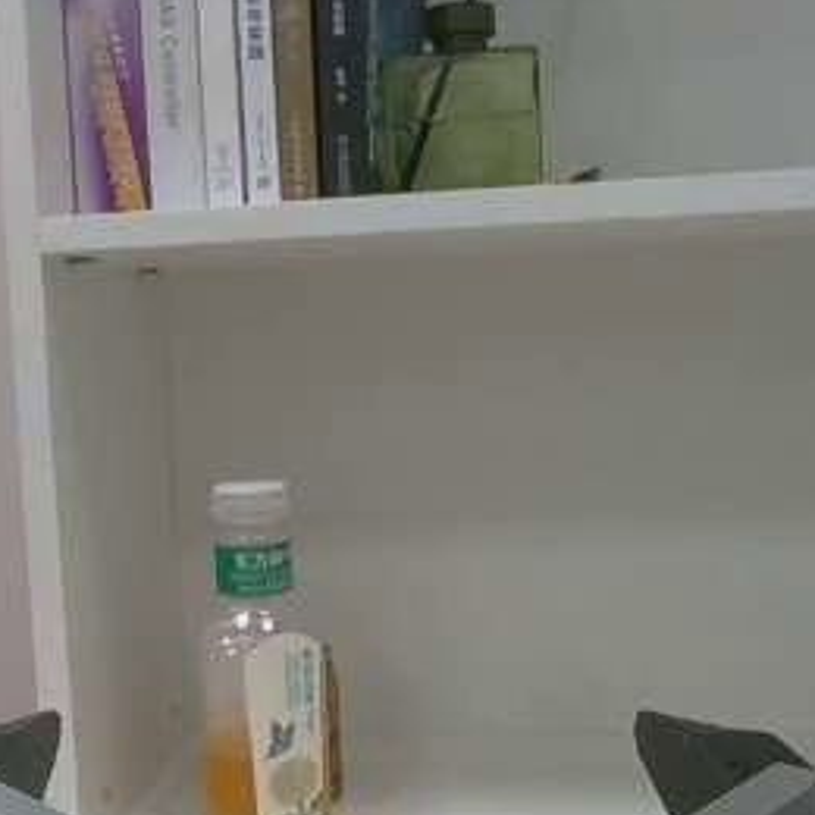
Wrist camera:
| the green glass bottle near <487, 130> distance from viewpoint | 69.5 cm |
